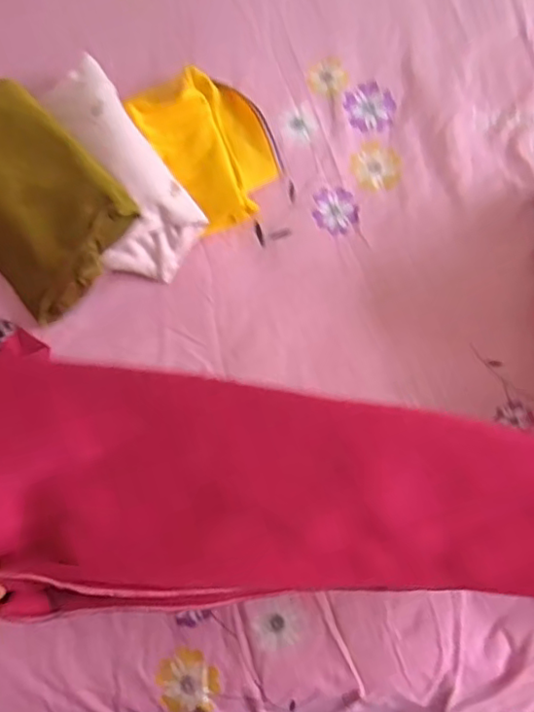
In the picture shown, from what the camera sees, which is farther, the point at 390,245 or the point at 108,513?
the point at 390,245

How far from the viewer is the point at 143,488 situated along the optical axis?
547 mm

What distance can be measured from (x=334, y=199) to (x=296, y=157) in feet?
0.245

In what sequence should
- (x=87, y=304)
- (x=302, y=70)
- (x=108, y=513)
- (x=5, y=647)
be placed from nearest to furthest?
1. (x=108, y=513)
2. (x=5, y=647)
3. (x=87, y=304)
4. (x=302, y=70)

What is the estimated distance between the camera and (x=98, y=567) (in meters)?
0.547

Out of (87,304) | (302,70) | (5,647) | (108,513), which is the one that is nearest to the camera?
(108,513)

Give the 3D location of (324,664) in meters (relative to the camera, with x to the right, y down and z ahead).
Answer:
(0.061, 0.330, 0.670)

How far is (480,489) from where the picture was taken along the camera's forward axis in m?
0.574

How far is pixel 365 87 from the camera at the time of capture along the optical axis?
0.813 meters

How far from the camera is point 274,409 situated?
565mm

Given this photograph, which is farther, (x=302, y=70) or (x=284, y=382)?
(x=302, y=70)

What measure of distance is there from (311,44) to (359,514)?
611 millimetres

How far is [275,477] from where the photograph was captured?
1.839ft

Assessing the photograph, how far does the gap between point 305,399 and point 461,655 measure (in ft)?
1.125

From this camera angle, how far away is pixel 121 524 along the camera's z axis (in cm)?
54.6

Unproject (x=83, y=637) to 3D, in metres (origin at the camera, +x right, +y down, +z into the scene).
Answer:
(-0.196, 0.300, 0.657)

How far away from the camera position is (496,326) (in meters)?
0.754

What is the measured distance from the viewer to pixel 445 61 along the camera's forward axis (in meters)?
0.827

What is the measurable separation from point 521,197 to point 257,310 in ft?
1.198

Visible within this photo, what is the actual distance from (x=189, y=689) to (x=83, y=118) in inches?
25.74

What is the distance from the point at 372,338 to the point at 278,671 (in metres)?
0.384

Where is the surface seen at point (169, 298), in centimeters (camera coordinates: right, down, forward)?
(-11.8, -7.0, 74.1)

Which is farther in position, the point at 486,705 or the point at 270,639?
the point at 486,705
